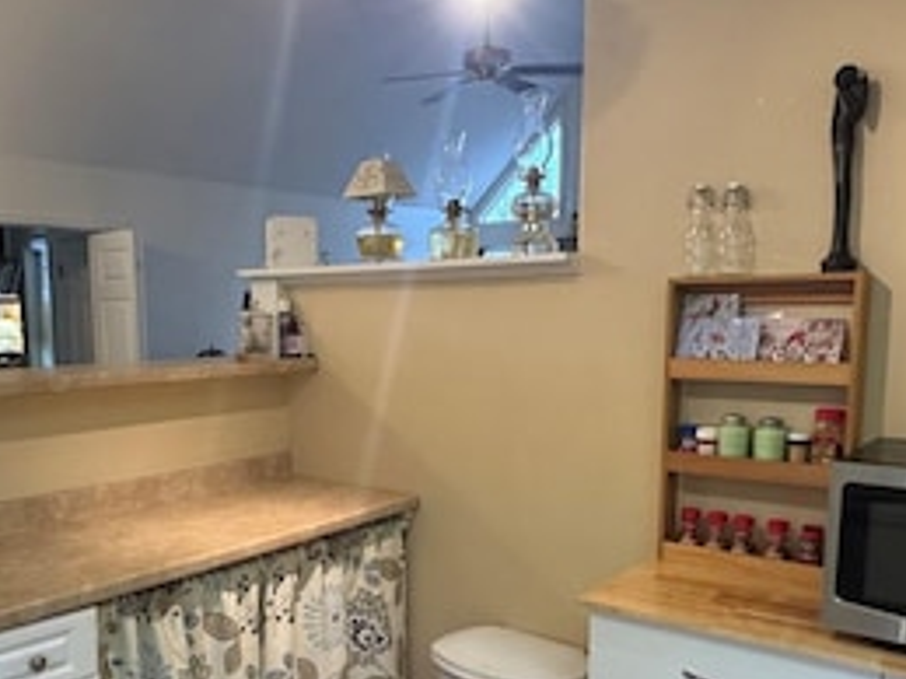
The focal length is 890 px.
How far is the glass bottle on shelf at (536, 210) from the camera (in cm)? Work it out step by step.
Endpoints: (532, 166), (534, 255)
Physical span ≈ 25.2 cm
Span in the image = √((534 - 532)² + (255 - 166)²) = 89 px
Distance from the camera = focal length · physical span / span in the image = 890 · 25.2 / 89 = 252.0 cm
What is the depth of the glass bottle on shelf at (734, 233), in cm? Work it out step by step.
Endpoints: (736, 182), (736, 274)
Physical span ≈ 21.3 cm
Span in the image = 274 - 182 = 92 px
Distance from the camera = focal length · physical span / span in the image = 890 · 21.3 / 92 = 206.1 cm
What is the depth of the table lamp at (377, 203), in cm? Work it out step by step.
Endpoints: (370, 157), (394, 260)
Physical span ≈ 30.3 cm
Span in the image = √((394 - 370)² + (260 - 157)²) = 106 px
Distance from the camera = focal length · physical span / span in the image = 890 · 30.3 / 106 = 254.4 cm
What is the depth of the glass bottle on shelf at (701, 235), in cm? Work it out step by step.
Endpoints: (702, 183), (699, 275)
Physical span ≈ 21.3 cm
Span in the image = √((702 - 699)² + (275 - 183)²) = 92 px
Distance from the camera = focal length · physical span / span in the image = 890 · 21.3 / 92 = 206.1 cm
